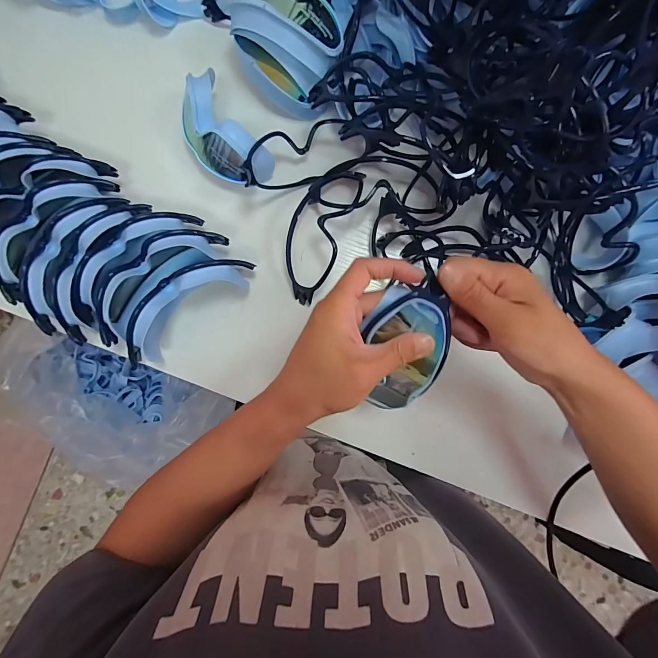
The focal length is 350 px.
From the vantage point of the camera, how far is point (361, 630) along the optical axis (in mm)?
188

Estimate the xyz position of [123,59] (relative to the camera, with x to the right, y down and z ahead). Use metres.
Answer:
(-0.239, -0.316, 0.399)

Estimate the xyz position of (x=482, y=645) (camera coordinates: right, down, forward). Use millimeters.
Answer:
(73, 149, 176)

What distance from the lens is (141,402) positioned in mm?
1034

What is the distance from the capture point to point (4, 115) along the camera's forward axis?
1.167 feet

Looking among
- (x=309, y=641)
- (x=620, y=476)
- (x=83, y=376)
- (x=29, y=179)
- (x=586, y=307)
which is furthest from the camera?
(x=83, y=376)

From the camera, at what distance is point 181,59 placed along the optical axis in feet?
1.30

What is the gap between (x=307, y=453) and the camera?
0.33 metres

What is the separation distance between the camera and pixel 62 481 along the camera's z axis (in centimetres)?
117.1

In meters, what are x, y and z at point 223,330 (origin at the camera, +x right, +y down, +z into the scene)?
(-0.117, 0.000, 0.399)

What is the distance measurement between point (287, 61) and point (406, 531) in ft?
1.39

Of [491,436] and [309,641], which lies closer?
[309,641]

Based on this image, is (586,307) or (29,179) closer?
(29,179)

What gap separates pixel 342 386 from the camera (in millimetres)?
224

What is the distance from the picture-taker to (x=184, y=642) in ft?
0.60

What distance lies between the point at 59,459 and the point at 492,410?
1343 mm

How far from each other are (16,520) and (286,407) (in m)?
1.48

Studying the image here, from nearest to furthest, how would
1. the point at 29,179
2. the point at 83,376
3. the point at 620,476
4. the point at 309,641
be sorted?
1. the point at 309,641
2. the point at 620,476
3. the point at 29,179
4. the point at 83,376

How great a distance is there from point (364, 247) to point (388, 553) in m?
0.29

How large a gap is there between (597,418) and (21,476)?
156.7cm

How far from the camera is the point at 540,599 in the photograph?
0.21 m

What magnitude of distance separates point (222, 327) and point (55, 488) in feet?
3.86

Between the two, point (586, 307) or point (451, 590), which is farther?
point (586, 307)
